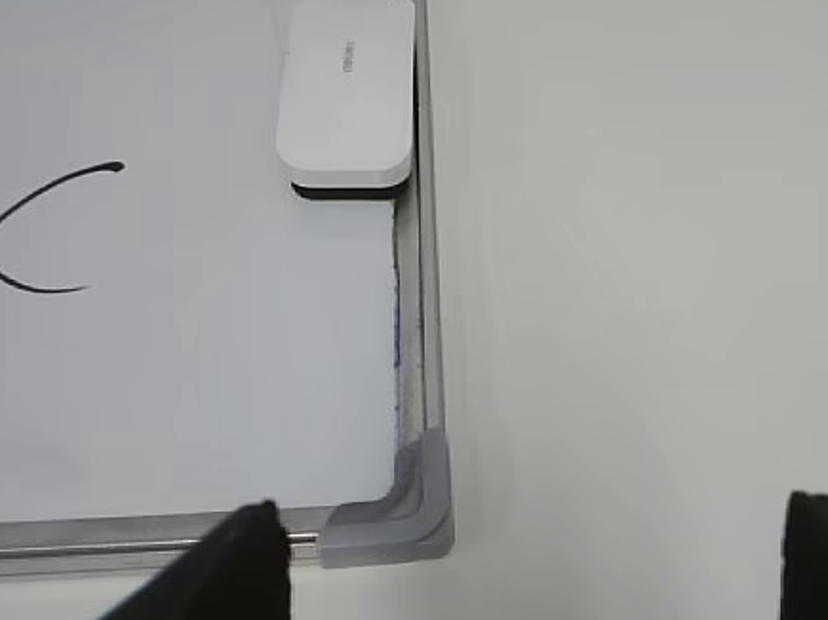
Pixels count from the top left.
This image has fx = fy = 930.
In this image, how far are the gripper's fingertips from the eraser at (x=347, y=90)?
37.8 cm
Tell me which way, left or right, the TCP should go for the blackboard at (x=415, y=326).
left
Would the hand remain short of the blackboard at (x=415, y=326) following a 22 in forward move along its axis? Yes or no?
no
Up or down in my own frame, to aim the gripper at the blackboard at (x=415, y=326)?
down
